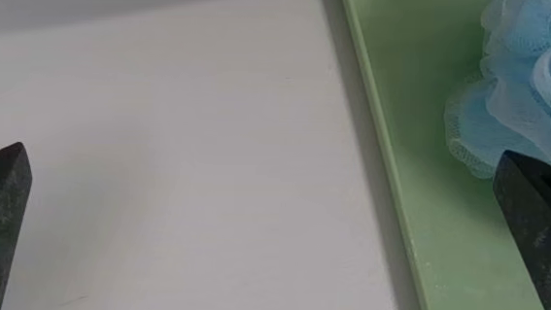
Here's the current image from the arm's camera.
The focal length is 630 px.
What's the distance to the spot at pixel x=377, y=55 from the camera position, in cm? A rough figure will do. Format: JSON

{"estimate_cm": 31}

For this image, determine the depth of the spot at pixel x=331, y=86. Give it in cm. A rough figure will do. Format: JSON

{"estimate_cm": 30}

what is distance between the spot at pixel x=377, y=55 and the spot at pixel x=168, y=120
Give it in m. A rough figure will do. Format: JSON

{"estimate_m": 0.11}

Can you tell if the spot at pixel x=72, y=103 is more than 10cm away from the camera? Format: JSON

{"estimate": true}

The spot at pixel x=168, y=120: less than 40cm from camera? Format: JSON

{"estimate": true}

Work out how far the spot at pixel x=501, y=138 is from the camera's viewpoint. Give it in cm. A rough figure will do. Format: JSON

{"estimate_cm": 26}

